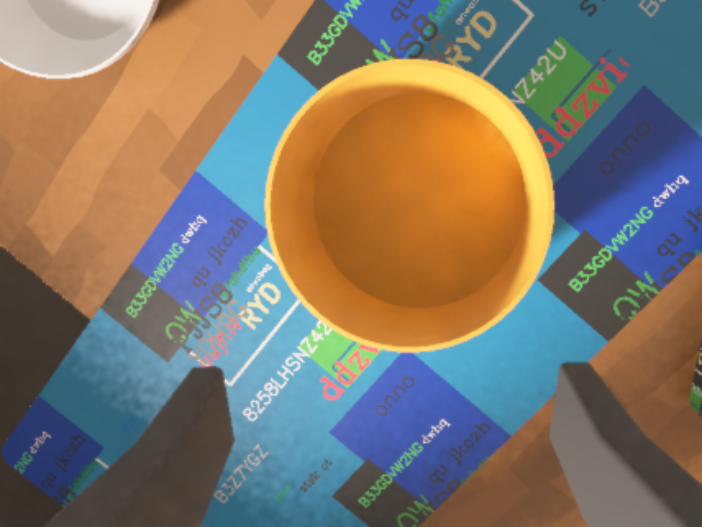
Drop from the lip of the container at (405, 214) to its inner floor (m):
0.062
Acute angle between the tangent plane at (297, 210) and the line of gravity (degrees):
1
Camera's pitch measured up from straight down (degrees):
15
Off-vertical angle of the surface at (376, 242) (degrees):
90
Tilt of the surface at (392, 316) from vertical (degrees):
2
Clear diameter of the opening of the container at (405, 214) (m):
0.111
